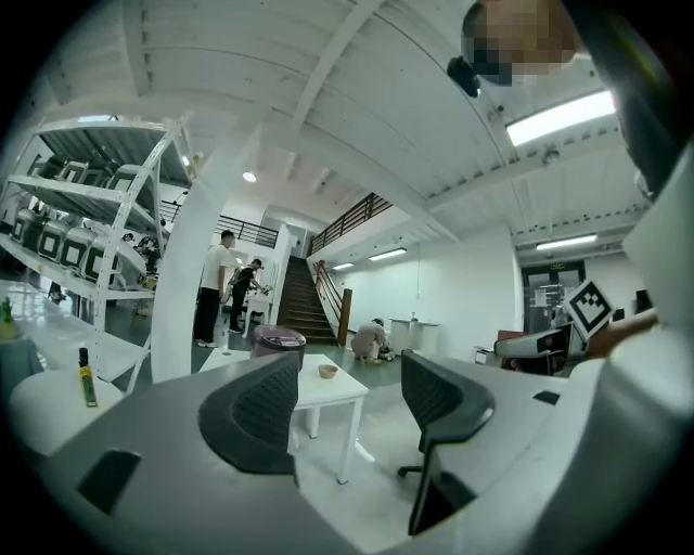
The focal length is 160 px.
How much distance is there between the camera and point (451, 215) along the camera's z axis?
97.94 inches

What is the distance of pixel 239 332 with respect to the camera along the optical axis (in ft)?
9.519

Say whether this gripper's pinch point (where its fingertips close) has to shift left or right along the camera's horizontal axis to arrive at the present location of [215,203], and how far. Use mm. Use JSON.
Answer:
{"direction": "left", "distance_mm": 969}

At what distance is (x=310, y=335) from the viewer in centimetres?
342.2

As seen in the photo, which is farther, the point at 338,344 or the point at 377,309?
the point at 377,309

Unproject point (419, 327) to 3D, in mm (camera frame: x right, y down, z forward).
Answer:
(1444, 1124, 3245)

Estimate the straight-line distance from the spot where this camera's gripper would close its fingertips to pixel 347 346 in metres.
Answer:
3.717

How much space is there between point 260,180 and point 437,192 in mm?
7691

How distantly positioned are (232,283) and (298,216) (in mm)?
5817

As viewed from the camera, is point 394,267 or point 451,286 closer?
point 451,286

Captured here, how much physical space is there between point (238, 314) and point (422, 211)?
393.3 centimetres

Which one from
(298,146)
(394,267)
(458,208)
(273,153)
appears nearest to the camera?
(298,146)

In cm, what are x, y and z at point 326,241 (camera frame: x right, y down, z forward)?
(-89.1, -125.6, 590.2)

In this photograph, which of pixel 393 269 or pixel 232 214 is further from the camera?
pixel 232 214

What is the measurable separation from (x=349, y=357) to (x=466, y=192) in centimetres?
316.0

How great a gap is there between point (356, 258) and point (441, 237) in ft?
9.497

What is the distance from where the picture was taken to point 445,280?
10.112 feet

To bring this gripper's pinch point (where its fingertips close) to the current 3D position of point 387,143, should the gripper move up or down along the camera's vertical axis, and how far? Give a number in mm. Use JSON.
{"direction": "up", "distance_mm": 1491}

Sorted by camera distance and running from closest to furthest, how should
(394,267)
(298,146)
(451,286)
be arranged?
(298,146)
(451,286)
(394,267)

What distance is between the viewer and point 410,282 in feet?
12.468

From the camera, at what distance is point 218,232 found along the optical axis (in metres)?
5.505

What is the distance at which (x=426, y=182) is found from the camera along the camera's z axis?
193.1 cm

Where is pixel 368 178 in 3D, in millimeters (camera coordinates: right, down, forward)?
(200, -1147, 1761)

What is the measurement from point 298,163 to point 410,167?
6117mm

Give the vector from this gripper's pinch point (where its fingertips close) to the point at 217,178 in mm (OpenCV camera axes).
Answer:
(-964, -748, 762)

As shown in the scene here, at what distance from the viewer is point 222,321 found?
11.185 ft

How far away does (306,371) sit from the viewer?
871 millimetres
